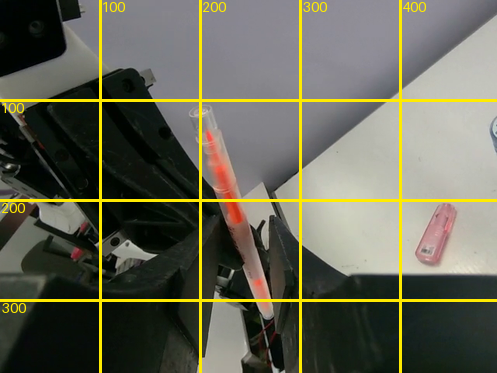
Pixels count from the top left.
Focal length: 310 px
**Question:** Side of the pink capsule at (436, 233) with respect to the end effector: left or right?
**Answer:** Right.

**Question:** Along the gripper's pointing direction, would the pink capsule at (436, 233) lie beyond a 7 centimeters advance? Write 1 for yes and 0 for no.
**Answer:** 1

